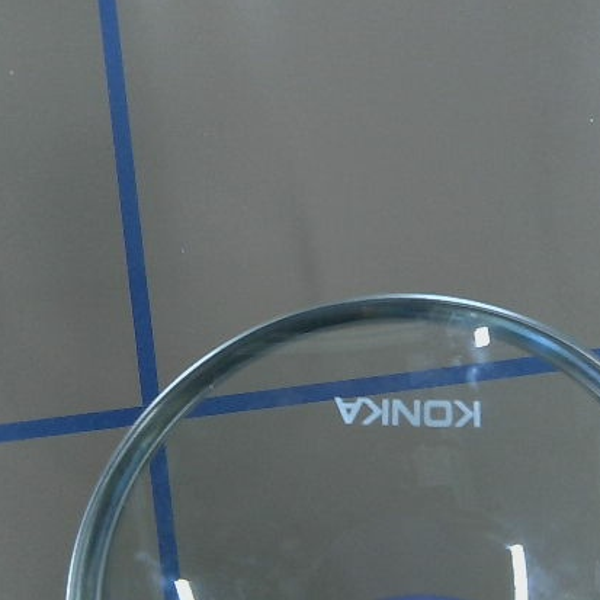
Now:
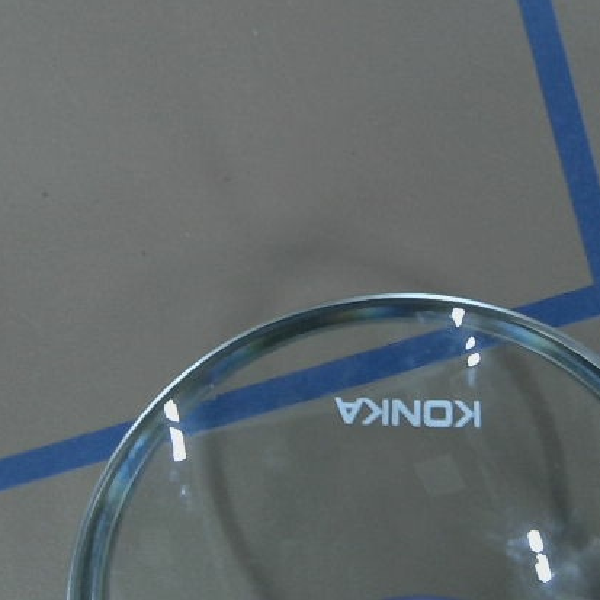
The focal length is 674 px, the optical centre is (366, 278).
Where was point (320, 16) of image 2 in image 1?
[20, 233]
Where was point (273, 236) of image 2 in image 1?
out of view
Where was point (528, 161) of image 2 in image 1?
[120, 331]
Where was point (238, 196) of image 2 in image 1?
out of view
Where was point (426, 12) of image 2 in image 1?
[78, 240]
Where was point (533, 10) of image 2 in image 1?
[137, 249]
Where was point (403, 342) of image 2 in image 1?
[27, 421]
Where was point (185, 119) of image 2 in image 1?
out of view
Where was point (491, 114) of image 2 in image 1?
[104, 301]
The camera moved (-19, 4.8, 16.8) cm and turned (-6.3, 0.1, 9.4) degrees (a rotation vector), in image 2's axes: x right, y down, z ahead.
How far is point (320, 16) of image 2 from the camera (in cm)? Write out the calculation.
Same point in image 1: (20, 233)
Lens distortion: small
Corrected for the turn = (20, 233) rotated by (6.3, -0.1, -9.4) degrees = (7, 216)
Shift in x = 7 − 320 = -313 px
Pixels from centre = 7 − 366 = -359 px
Depth = (focal length × move right − pixels from centre × move ahead) / shift = (674 × (-19) − (-359) × 16.8) / (-313) = (-12806 − (-6031.2)) / (-313) = -6774.8 / (-313) = 21.6 cm
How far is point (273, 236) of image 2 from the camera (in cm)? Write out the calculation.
Same point in image 1: out of view, so can't triangulate
Depth by eye ≈ 21.9 cm
